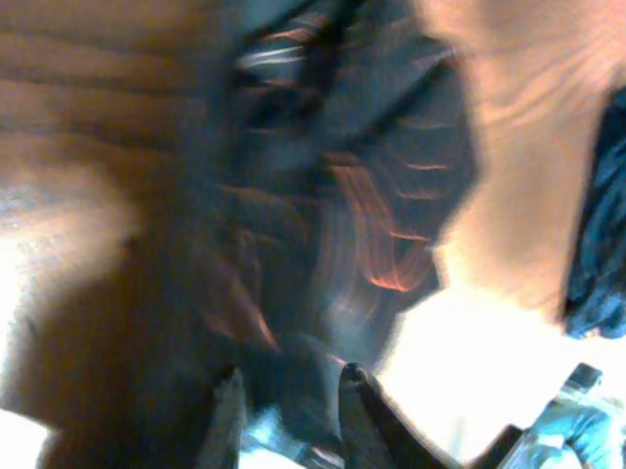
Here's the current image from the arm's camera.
Of the spot at x=7, y=343 and the spot at x=429, y=310, the lower depth value goes to the spot at x=7, y=343.
The spot at x=356, y=199 sits 18.5 cm from the camera.
Straight-line distance, the spot at x=211, y=407 to the spot at x=7, y=343: 9.1 cm.
The nearer to the camera, of the spot at x=526, y=322 and the spot at x=21, y=405, is the spot at x=21, y=405.
In camera coordinates, the spot at x=211, y=407 has a depth of 7.1 cm.
The picture puts the spot at x=187, y=356 at a depth of 16.1 cm.
The estimated distance from the spot at x=526, y=322 to the spot at x=356, y=199 is 40.8 cm.
